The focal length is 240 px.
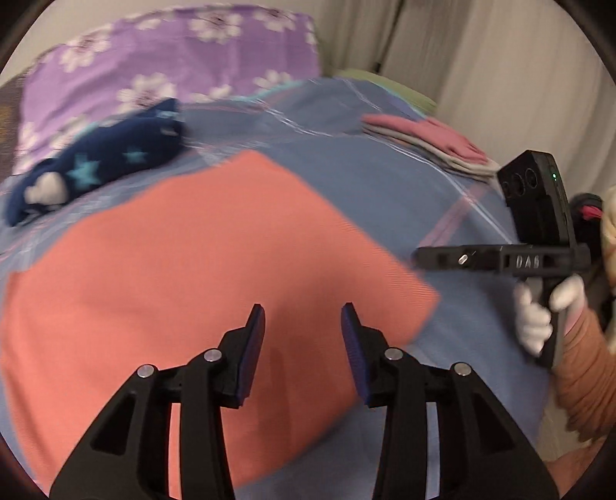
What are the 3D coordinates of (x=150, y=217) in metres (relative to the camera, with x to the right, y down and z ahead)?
(-0.160, -0.035, 0.207)

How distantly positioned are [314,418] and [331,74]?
1.567 meters

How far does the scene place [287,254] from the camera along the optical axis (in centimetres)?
20.6

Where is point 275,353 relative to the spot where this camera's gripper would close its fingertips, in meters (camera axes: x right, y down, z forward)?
(-0.019, 0.035, 0.018)

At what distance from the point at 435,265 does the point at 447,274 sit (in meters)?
0.077

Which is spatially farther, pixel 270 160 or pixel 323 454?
pixel 270 160

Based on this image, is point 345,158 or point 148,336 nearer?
point 148,336

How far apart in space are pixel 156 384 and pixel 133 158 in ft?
1.031

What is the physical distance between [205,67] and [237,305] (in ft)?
3.313

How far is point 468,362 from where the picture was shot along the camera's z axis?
0.164m

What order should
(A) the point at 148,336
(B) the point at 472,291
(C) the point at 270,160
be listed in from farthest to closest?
1. (C) the point at 270,160
2. (B) the point at 472,291
3. (A) the point at 148,336

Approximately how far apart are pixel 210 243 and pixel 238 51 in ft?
3.419

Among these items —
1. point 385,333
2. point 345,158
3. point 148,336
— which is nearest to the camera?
point 148,336

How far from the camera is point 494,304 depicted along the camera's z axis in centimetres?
21.4

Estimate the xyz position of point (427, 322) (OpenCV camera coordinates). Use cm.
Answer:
(11.2, 6.6, 19.0)

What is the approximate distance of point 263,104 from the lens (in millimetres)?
665

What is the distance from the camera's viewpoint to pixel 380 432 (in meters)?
0.121

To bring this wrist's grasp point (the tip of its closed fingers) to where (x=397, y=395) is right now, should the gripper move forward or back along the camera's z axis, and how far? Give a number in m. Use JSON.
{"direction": "back", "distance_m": 0.069}

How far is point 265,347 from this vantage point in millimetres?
150

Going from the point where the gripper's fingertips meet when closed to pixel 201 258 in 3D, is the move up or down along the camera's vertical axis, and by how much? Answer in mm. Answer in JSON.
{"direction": "up", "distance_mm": 28}

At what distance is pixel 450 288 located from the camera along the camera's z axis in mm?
220

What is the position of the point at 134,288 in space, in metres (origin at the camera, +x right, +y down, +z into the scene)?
(-0.139, 0.031, 0.155)

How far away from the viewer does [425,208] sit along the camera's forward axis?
29.0 cm

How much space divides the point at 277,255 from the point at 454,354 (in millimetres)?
186

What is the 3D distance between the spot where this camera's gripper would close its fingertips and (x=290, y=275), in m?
0.064

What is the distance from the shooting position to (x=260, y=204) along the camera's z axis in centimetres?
24.2

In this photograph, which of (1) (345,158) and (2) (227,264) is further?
(1) (345,158)
